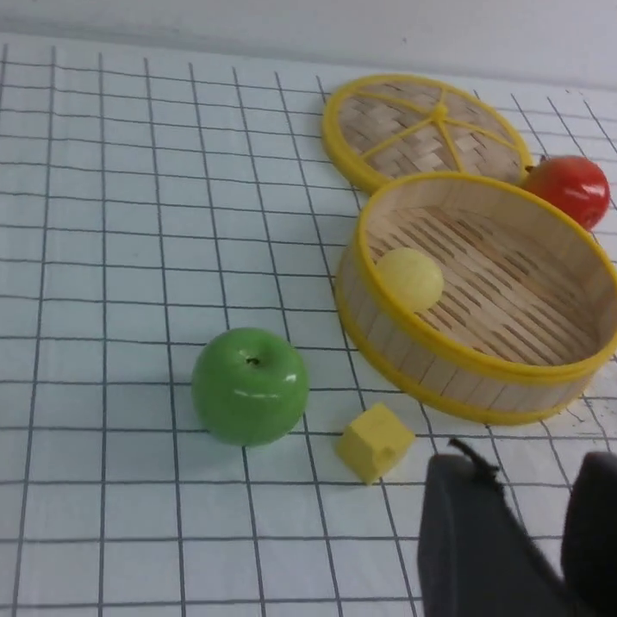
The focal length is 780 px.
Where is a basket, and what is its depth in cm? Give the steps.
Location: (445, 377)
Edges: (349, 244), (613, 355)
Apparent size = sqrt((613 - 349)**2 + (355 - 244)**2) = 286 px
Actual size ~ 20.9 cm
Depth = focal length * actual size / apparent size = 780 * 20.9 / 286 = 57.0 cm
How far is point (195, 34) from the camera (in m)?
0.85
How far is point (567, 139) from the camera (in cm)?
88.6
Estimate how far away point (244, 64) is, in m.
0.87
